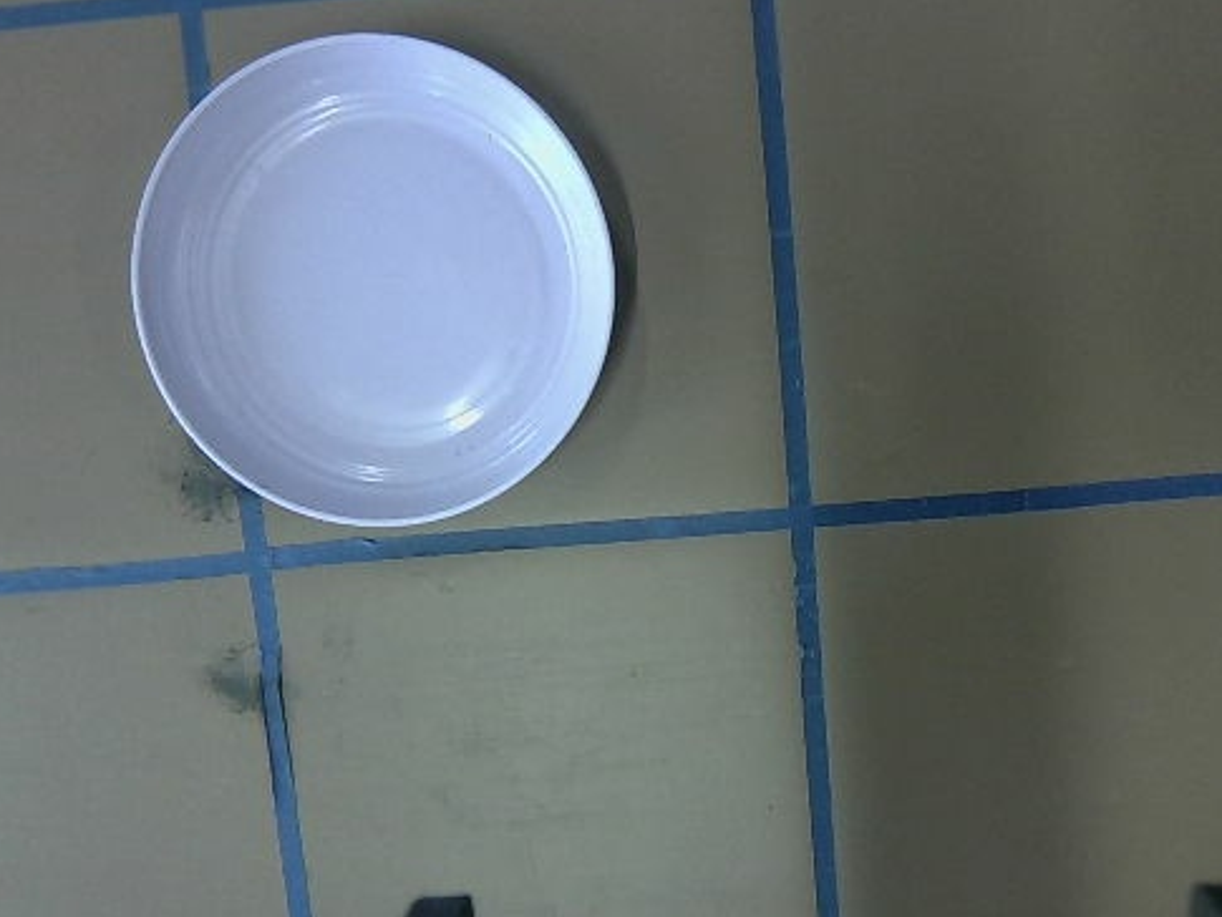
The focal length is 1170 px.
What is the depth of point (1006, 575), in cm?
50.8
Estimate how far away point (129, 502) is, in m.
0.51
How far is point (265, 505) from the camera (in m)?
0.51
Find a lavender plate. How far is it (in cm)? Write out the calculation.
Position in the image: (374, 273)
Edges: (372, 34), (372, 527)
Apparent size = 527 - 34 = 493 px
Actual size: about 20.0 cm
Depth = focal length * actual size / apparent size = 1170 * 20.0 / 493 = 47.5 cm
